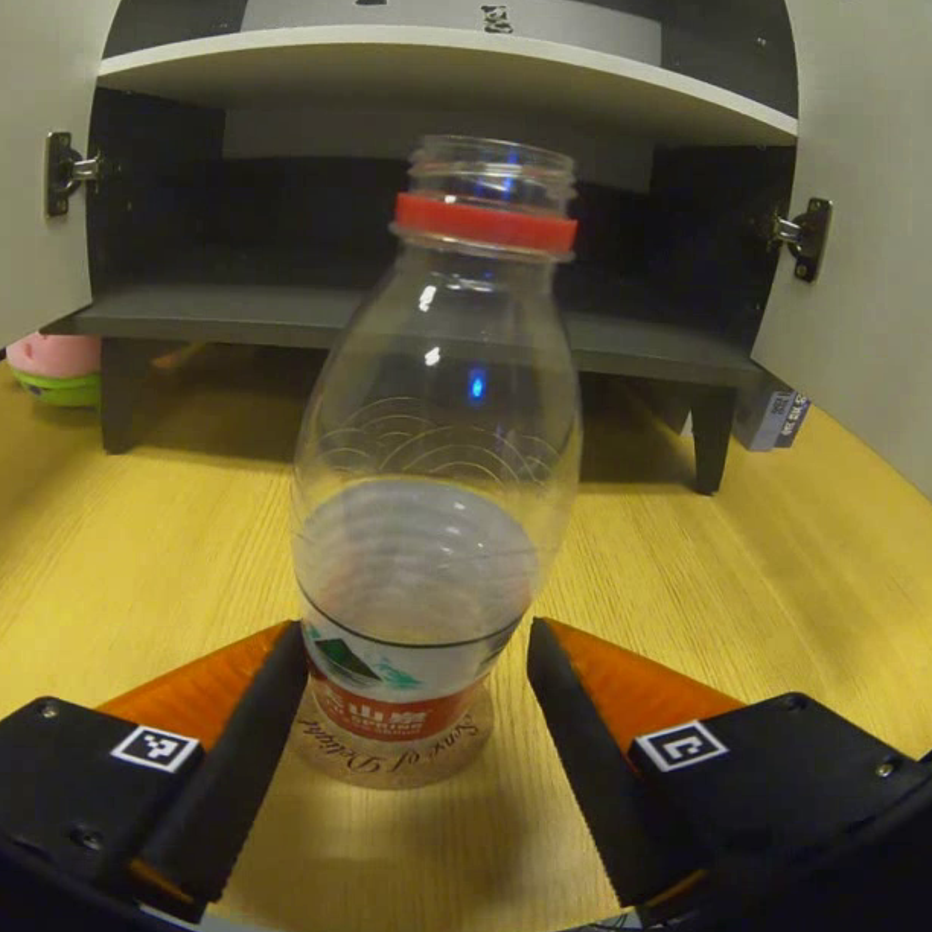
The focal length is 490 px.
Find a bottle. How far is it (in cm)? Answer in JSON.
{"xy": [442, 419], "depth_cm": 8.1}
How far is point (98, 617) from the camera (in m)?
0.196
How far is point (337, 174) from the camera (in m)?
0.436
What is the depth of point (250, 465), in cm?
33.0
